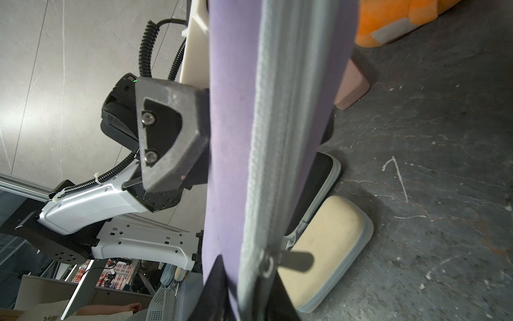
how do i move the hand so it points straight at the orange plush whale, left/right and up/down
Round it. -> 24 centimeters to the right; 15 centimeters up
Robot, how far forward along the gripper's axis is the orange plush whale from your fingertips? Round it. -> 31 centimeters
